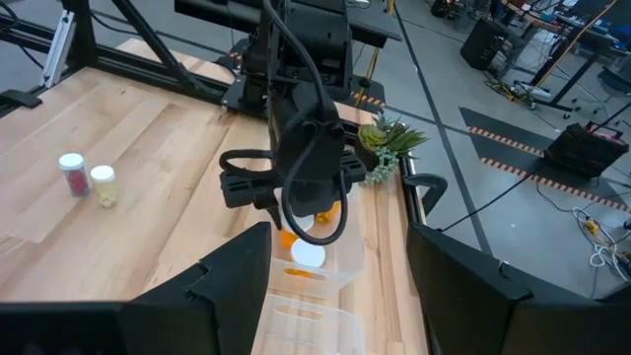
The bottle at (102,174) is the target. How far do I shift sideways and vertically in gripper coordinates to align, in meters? left: 0.291 / down: 0.085
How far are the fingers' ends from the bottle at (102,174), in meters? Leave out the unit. 0.427
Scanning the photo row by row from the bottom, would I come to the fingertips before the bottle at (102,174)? yes
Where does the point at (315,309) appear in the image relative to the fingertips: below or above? below
